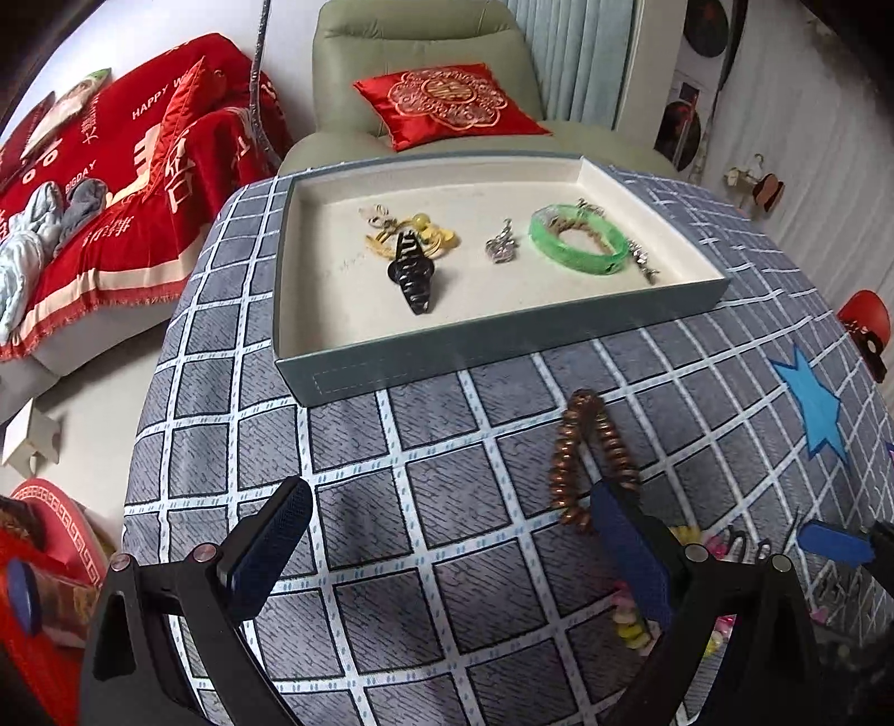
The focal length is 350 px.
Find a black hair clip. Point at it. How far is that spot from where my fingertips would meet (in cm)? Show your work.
Where the fingertips would meet: at (450, 471), depth ~ 13.1 cm
Black hair clip: at (411, 274), depth ~ 17.4 cm
Forward = object depth - fingertip depth = 17.4 - 13.1 = 4.3 cm
Right of the fingertips ~ -2.0 cm
Down from the fingertips ~ -9.1 cm
Total distance = sqrt(forward**2 + right**2 + down**2) = sqrt(4.3**2 + (-2.0)**2 + (-9.1)**2) = 10.3 cm
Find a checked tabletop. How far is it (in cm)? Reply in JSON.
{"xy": [391, 475], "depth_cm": 13.4}
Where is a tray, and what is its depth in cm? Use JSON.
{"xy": [391, 369], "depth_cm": 14.6}
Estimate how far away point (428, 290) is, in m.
0.178
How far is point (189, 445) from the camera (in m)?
0.131
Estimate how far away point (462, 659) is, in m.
0.093
